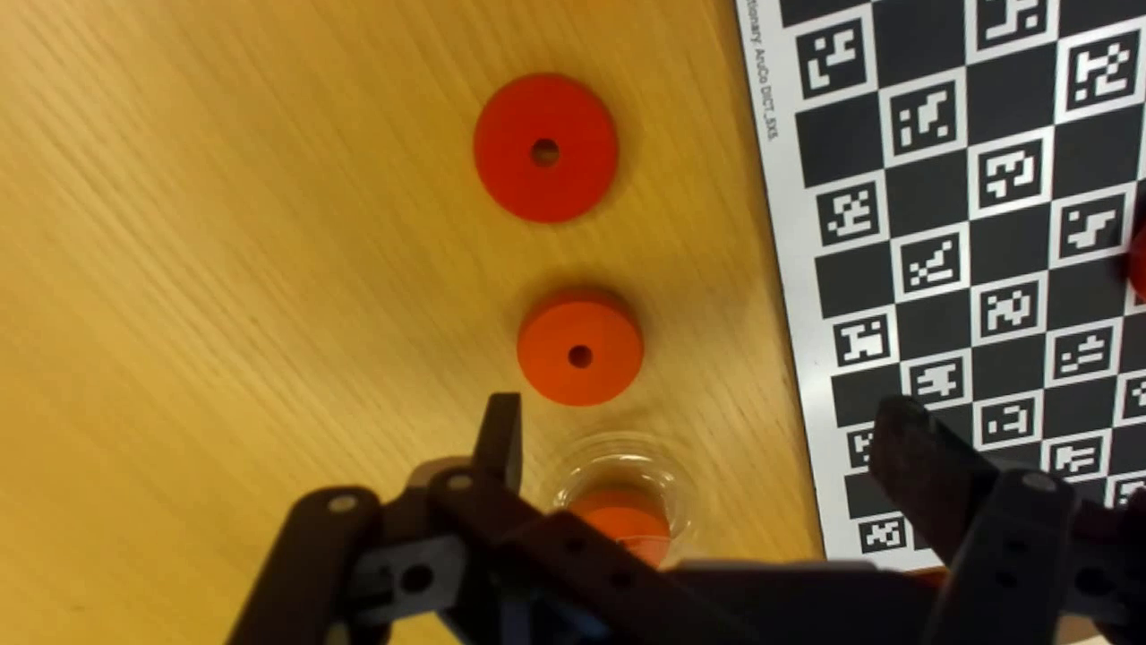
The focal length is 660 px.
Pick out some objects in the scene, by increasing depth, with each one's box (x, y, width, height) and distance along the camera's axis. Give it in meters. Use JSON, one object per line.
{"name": "red wooden disc", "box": [474, 73, 144, 150], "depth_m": 0.169}
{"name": "black white marker board", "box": [737, 0, 409, 569], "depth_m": 0.170}
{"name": "orange wooden disc", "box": [517, 289, 127, 117], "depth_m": 0.194}
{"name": "orange wooden disc", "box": [569, 488, 102, 78], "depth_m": 0.209}
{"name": "clear plastic cup", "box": [543, 431, 155, 136], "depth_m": 0.219}

